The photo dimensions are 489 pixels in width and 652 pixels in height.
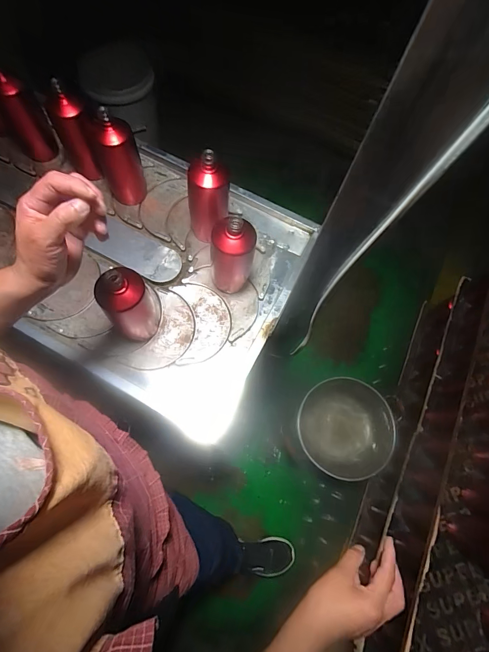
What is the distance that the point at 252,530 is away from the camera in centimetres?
119.2

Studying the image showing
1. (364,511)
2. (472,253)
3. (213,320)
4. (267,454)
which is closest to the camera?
(213,320)

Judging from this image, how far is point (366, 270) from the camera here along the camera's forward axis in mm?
1472

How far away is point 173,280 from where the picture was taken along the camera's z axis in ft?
2.40

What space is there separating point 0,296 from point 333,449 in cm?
110.6

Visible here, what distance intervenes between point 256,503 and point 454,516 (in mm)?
658

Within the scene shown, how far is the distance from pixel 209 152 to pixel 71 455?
1.797 ft

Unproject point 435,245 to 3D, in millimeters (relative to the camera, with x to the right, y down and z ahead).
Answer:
(829, -349, 1463)

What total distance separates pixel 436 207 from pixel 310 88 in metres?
0.78

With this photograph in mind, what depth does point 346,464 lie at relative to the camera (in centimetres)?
116.3

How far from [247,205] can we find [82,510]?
72.9 centimetres

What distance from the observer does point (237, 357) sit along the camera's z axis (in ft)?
2.30

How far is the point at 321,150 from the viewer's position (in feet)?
5.97

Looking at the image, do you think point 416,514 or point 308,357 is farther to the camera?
point 308,357

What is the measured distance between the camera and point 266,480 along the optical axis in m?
1.21

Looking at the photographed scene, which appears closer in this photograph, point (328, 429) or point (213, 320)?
point (213, 320)

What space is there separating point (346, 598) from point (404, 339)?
1.48 m

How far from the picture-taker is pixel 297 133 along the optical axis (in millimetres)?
1781

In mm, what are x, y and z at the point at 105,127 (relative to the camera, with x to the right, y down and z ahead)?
(-260, -370, 630)

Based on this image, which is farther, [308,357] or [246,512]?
[308,357]

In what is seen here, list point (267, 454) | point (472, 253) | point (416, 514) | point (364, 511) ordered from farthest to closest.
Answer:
point (472, 253)
point (267, 454)
point (364, 511)
point (416, 514)

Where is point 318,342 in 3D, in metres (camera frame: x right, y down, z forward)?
(0.307, 0.070, 1.399)

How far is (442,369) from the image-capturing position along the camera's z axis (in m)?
1.07
